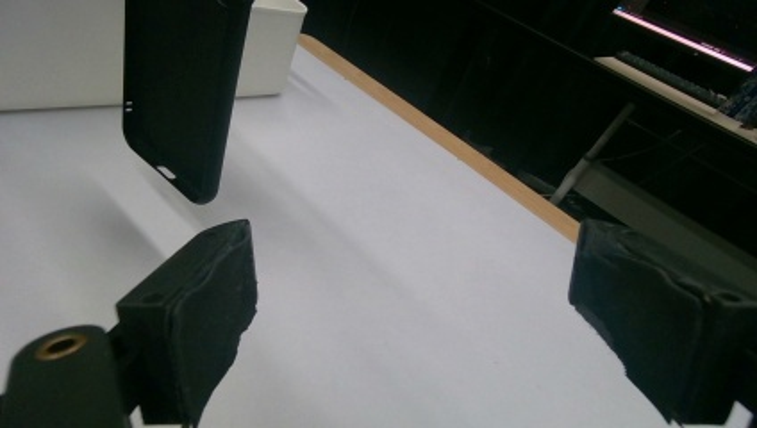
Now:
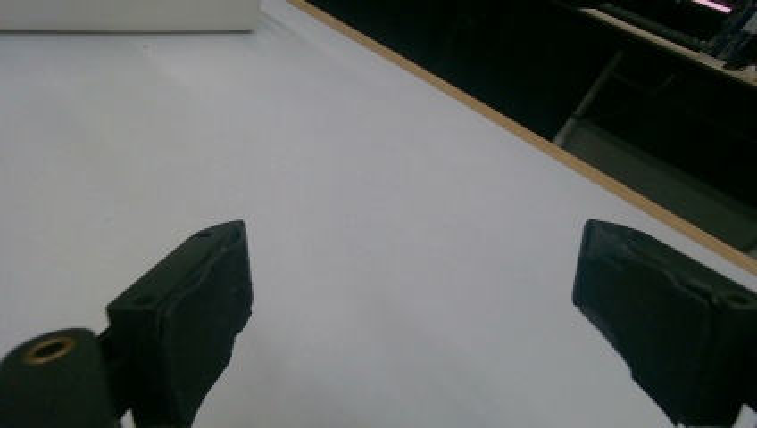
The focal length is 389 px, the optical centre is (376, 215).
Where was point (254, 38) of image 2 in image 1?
[280, 101]
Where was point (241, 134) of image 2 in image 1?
[263, 222]
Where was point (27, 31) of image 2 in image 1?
[65, 104]
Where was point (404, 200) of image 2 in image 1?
[420, 299]
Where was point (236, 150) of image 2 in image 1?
[258, 242]
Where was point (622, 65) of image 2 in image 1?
[636, 110]
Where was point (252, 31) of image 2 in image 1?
[279, 94]
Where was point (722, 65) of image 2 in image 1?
[738, 125]
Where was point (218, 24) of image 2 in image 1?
[246, 88]
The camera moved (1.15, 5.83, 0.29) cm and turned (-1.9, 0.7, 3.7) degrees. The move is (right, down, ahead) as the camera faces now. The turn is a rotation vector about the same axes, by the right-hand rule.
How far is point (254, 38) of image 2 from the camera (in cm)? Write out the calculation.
Same point in image 1: (280, 101)
Lens distortion: small
With the camera's turn undone = (280, 101) rotated by (1.9, -0.7, -3.7) degrees = (266, 93)
Disparity in y = 93 - 38 = 55 px
Pixels from centre = 93 - 215 = -122 px
Depth = (focal length × move down - pixels from centre × move ahead) / disparity = (389 × 5.83 - (-122) × 0.29) / 55 = (2267.87 - (-35.38)) / 55 = 2303.25 / 55 = 41.9 cm
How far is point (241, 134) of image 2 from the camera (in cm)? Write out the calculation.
Same point in image 1: (263, 222)
Lens distortion: small
With the camera's turn undone = (263, 222) rotated by (1.9, -0.7, -3.7) degrees = (258, 217)
Disparity in y = 217 - 134 = 83 px
Pixels from centre = 217 - 215 = 2 px
Depth = (focal length × move down - pixels from centre × move ahead) / disparity = (389 × 5.83 - 2 × 0.29) / 83 = (2267.87 - 0.58) / 83 = 2267.29 / 83 = 27.3 cm
